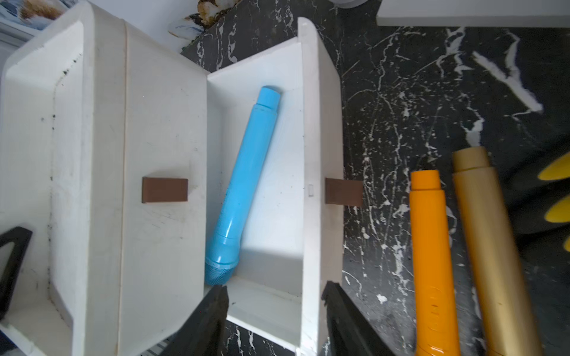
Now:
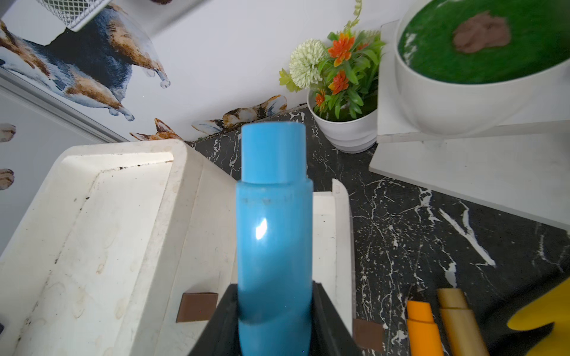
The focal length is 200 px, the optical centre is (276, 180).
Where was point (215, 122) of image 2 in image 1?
[192, 19]
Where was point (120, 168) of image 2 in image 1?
[65, 73]
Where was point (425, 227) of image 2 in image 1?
[448, 83]
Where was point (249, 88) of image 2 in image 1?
out of view
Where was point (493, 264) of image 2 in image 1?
[540, 110]
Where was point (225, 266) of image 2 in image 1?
[195, 156]
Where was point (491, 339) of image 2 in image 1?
[514, 195]
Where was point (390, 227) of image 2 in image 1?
[401, 94]
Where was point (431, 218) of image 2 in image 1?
[458, 68]
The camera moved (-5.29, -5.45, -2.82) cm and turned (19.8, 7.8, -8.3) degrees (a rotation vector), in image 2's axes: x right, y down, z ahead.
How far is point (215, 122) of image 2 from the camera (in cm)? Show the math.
Match in image 1: (192, 19)
Lens distortion: small, but non-square pixels can throw off triangulation
Estimated depth ~ 57.3 cm
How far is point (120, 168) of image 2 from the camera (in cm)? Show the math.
Match in image 1: (65, 73)
Lens distortion: small, but non-square pixels can throw off triangulation
Estimated depth ~ 23.6 cm
